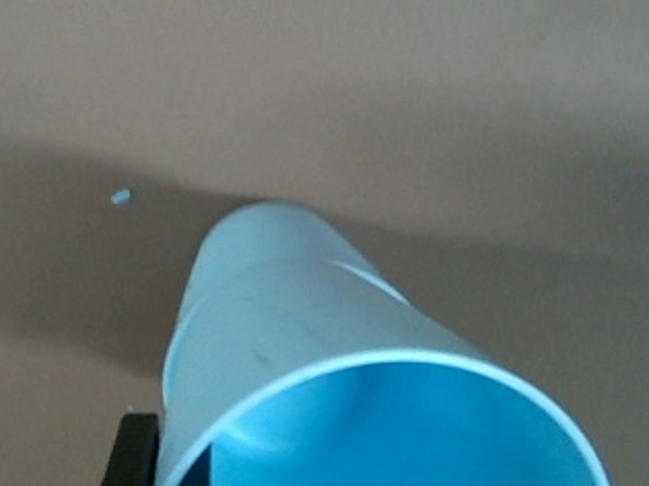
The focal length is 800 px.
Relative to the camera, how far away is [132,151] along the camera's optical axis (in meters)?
0.278

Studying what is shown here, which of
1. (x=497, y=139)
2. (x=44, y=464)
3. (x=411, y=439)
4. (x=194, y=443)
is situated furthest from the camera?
(x=44, y=464)

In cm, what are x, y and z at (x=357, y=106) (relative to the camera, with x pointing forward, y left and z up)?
(28.5, -1.1, 4.9)

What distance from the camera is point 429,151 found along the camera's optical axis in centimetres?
29.6

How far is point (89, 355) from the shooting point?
30.5cm

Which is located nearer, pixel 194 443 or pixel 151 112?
pixel 194 443

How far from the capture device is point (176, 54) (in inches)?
10.57

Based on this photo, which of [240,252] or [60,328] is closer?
[240,252]

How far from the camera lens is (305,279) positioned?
0.191 metres

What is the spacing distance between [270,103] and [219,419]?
176 mm

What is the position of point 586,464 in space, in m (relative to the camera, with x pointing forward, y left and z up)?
(0.145, -0.044, -0.037)

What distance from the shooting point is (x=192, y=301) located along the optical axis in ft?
0.764

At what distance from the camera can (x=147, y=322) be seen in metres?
0.304

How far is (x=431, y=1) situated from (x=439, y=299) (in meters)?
0.113

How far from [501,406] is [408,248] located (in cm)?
13.7

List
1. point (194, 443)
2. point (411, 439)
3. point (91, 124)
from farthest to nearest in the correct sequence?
1. point (91, 124)
2. point (411, 439)
3. point (194, 443)

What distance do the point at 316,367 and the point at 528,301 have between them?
0.717 feet

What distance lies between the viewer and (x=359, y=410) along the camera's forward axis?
219 millimetres

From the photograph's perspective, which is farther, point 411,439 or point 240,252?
point 240,252

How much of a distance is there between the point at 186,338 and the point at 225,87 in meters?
0.114

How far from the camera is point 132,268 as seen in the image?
29.4 centimetres

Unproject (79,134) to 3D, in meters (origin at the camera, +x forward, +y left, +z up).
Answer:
(0.273, 0.087, 0.038)

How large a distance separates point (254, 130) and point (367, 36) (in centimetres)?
5.1
